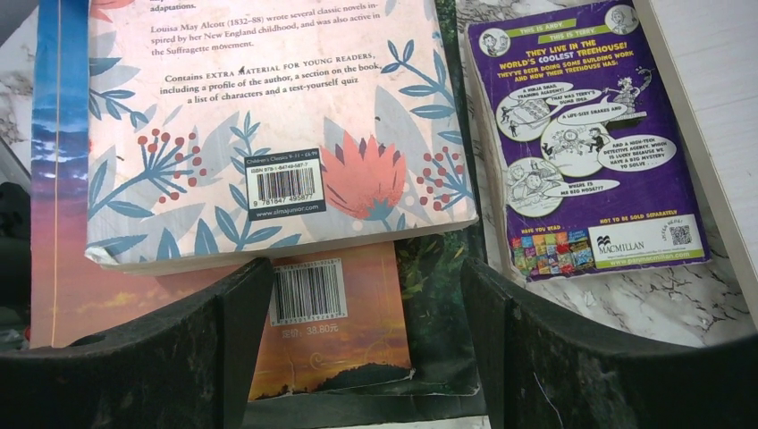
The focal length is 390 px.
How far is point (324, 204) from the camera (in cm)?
13.0
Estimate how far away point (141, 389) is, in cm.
6.6
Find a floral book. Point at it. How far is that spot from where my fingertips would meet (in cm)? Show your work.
Where the fingertips would meet: at (364, 265), depth ≈ 14.9 cm
Floral book: at (277, 145), depth ≈ 13.4 cm
Forward = object depth - fingertip depth = 13.4 - 14.9 = -1.5 cm
Right of the fingertips ≈ -2.9 cm
Down from the fingertips ≈ -4.3 cm
Straight-line distance = sqrt(forward^2 + right^2 + down^2) = sqrt((-1.5)^2 + (-2.9)^2 + (-4.3)^2) = 5.4 cm
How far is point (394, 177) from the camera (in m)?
0.131
